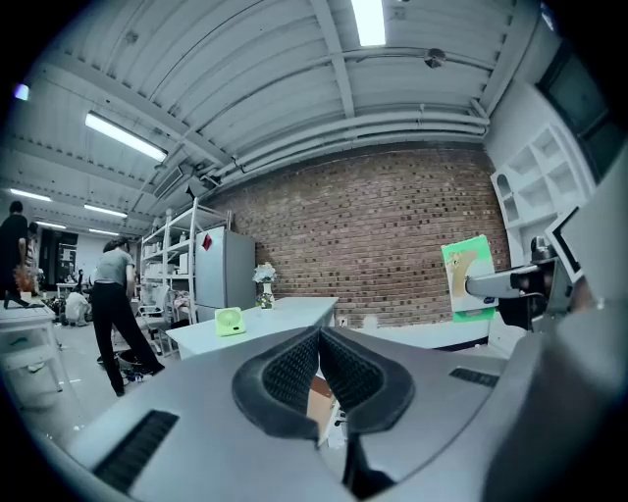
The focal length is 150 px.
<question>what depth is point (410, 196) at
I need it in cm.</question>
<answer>143 cm</answer>
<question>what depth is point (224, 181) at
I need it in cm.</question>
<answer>201 cm</answer>
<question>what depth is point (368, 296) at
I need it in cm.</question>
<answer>149 cm</answer>
